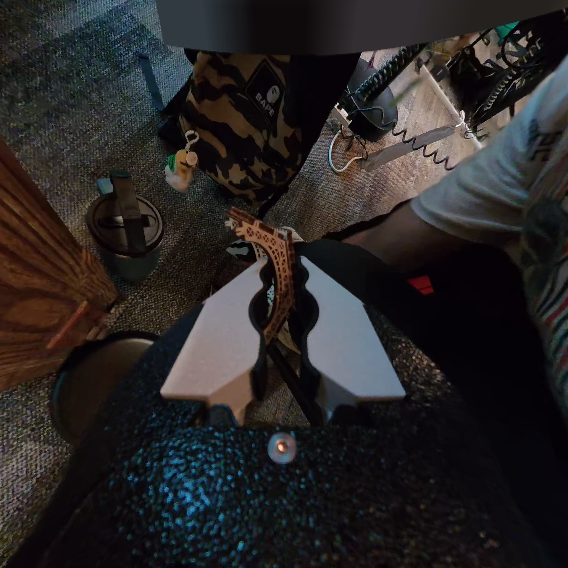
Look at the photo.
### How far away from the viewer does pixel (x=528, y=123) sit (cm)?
Looks like 22.6 centimeters.

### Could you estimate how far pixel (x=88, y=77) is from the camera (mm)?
Close to 626 millimeters.

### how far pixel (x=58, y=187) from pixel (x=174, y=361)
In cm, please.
That's roughly 72.2 centimeters.

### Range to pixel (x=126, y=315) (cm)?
Roughly 56.2 centimeters from the viewpoint.

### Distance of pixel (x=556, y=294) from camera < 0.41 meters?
yes

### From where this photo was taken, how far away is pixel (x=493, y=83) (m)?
Maybe 1.830 meters.

